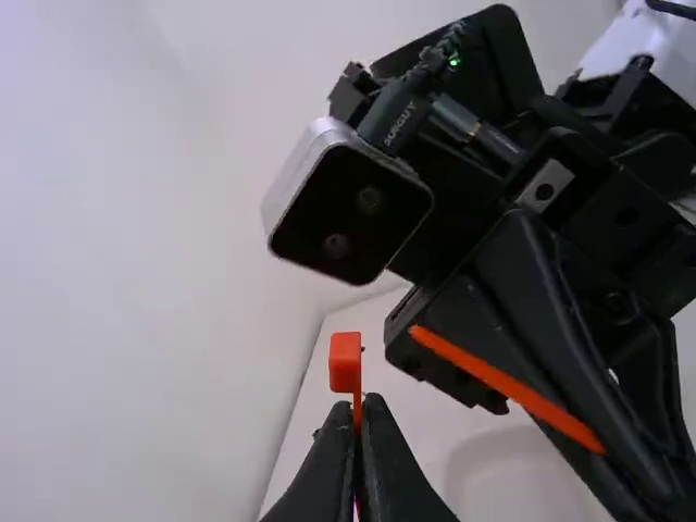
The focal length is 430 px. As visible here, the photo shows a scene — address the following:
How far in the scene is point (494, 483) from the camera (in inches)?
18.01

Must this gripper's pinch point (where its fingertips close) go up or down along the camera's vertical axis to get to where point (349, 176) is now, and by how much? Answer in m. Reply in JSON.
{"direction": "up", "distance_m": 0.060}

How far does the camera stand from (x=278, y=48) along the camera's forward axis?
2.672ft

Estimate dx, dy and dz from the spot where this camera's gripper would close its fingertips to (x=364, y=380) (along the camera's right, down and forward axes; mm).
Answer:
(12, 166, 647)

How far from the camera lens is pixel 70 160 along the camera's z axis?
0.53 metres

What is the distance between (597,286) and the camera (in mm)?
133

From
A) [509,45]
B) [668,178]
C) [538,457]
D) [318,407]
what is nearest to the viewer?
[668,178]

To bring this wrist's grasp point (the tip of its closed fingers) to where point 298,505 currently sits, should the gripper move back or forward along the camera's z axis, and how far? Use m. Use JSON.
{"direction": "back", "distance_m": 0.040}

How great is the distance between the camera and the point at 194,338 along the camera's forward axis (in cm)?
60.8

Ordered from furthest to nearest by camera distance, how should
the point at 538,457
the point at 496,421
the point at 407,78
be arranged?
the point at 496,421 → the point at 538,457 → the point at 407,78

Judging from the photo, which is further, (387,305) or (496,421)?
(387,305)

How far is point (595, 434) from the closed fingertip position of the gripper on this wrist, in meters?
0.05

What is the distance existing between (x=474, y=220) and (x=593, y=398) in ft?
0.27

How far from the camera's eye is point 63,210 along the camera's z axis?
49.0cm

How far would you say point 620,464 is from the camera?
0.08 m

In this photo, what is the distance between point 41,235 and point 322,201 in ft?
1.53

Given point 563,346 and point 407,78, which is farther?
point 407,78

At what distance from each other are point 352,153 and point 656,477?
0.331 feet

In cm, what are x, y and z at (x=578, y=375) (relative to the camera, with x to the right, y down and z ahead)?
(5.0, 2.5, 9.5)

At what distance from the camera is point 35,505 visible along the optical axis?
355 millimetres

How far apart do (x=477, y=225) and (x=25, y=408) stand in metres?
0.43

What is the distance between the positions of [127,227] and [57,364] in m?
0.22

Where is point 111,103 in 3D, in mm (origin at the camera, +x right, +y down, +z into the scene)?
(-371, -243, 635)

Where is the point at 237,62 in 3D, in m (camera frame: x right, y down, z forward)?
(-0.236, -0.400, 0.832)

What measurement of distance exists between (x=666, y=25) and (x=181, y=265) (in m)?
0.61

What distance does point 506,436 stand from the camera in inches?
18.53

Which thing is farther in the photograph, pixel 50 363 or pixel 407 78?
pixel 50 363
